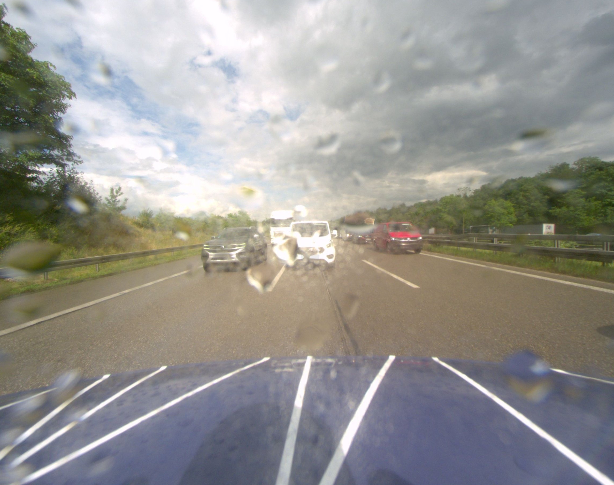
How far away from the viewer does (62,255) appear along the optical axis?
1195cm

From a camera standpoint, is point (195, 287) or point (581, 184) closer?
point (195, 287)

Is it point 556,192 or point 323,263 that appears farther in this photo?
point 556,192

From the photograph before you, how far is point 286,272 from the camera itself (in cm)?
974

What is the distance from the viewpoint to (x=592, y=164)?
63.6 meters

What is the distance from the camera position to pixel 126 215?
86.0 feet

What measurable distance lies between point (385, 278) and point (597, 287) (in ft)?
19.9

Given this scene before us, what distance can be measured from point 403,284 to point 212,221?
4403 centimetres

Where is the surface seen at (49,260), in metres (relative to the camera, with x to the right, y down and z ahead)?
(-11.77, 0.81, 11.37)

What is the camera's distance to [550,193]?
240 feet

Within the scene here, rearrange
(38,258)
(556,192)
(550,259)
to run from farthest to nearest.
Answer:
1. (556,192)
2. (38,258)
3. (550,259)

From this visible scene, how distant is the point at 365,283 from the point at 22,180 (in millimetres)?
16418

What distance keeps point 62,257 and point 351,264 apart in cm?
1376

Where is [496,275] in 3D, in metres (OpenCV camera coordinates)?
(6.31, 1.08, 8.05)

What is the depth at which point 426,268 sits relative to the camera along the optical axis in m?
9.71

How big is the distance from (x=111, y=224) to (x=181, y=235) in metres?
11.6

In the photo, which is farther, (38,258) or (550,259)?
(38,258)

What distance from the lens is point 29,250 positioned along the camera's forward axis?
11165 millimetres

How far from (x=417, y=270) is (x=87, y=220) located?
19.8 meters

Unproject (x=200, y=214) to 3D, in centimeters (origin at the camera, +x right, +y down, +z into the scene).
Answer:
(-1954, -528, 4519)

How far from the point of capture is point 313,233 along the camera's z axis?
11.6 metres

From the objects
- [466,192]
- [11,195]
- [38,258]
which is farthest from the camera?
[466,192]

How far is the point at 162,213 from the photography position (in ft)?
103
